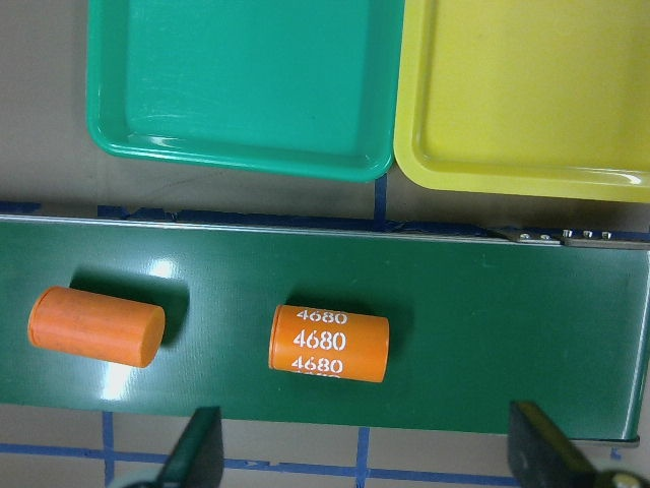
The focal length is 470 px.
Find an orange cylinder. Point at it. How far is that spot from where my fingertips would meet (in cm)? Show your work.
Where the fingertips would meet: pixel (361, 414), depth ≈ 16.0 cm
Orange cylinder: pixel (79, 322), depth ≈ 32.4 cm
Ahead = object depth − fingertip depth = 32.4 − 16.0 = 16.4 cm
Right of the fingertips ≈ -18.1 cm
Down from the fingertips ≈ -0.4 cm
Total distance = √(ahead² + right² + down²) = √(16.4² + (-18.1)² + (-0.4)²) = 24.4 cm
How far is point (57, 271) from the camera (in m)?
0.352
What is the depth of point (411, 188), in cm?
40.3
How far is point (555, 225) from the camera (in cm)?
40.4
